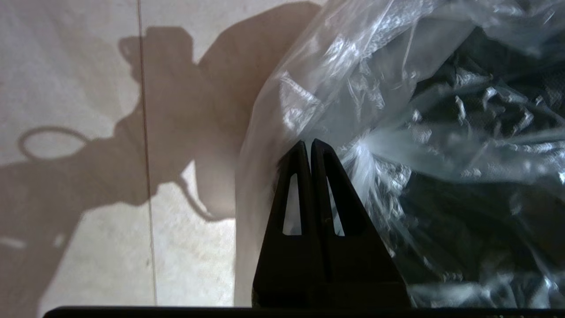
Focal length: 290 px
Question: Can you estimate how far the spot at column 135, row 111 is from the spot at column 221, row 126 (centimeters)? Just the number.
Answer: 11.0

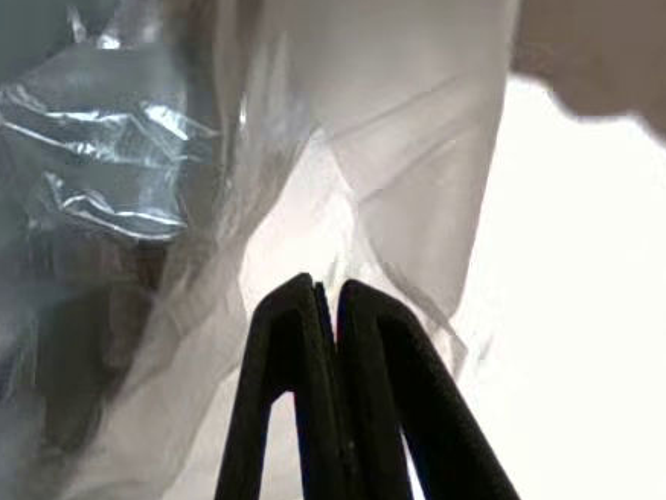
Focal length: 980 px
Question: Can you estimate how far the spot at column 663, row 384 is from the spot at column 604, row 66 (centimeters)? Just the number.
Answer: 13.2

